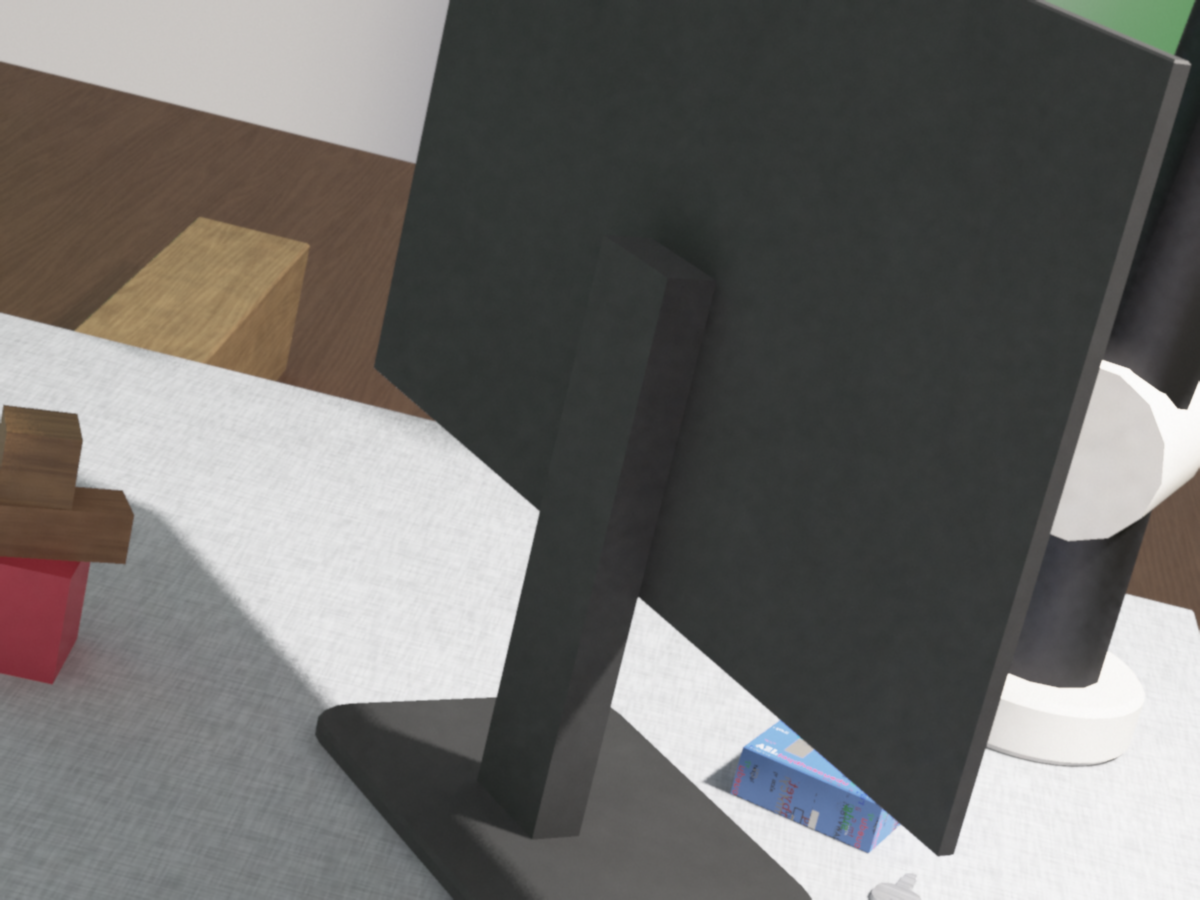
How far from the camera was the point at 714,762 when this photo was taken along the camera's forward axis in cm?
136.3

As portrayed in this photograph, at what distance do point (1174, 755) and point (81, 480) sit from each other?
0.633 m

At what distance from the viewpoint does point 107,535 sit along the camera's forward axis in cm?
128.3

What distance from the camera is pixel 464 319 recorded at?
133.2 cm

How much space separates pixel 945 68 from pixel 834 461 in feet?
0.536

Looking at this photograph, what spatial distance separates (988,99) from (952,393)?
0.362 ft

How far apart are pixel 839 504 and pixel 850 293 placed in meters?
0.084

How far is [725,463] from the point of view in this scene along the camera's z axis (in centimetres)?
114.1

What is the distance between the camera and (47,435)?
4.124 feet

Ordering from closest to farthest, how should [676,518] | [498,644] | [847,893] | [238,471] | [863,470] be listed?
[863,470], [676,518], [847,893], [498,644], [238,471]

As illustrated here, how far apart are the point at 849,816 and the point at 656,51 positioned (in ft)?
1.258

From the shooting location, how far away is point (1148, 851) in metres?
1.379

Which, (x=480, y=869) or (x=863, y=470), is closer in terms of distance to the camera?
(x=863, y=470)

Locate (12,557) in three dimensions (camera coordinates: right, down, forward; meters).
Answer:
(-0.277, 0.051, 1.270)

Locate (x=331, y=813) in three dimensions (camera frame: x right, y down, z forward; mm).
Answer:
(-122, 165, 1222)

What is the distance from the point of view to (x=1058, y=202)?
3.176ft

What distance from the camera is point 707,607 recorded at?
3.777 ft

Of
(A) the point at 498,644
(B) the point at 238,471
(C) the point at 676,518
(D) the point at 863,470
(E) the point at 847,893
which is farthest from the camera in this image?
(B) the point at 238,471

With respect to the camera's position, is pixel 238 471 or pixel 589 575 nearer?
pixel 589 575

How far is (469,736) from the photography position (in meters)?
1.305

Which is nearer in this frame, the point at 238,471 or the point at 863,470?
the point at 863,470

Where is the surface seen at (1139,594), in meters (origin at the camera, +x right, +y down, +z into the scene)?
(0.816, 0.219, 4.082)

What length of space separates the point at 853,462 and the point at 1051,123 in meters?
0.167
